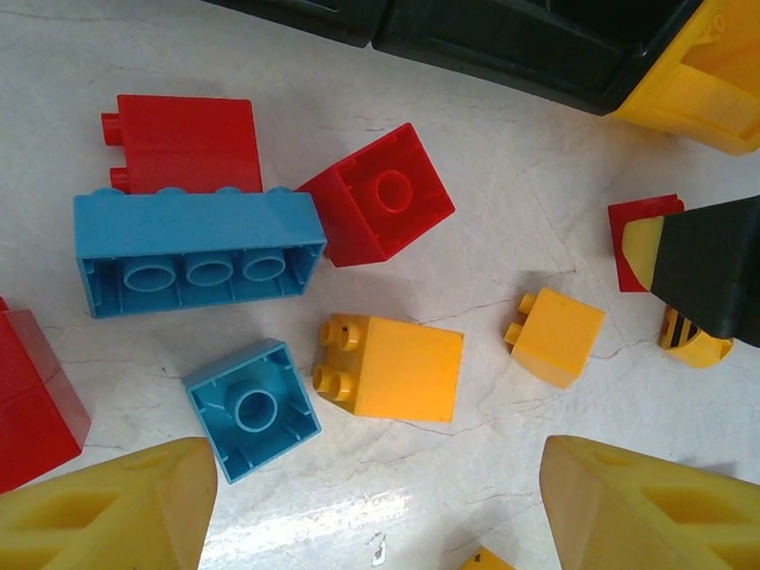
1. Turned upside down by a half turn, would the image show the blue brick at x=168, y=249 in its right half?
yes
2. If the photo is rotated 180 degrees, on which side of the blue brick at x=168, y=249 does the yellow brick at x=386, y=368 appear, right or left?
left
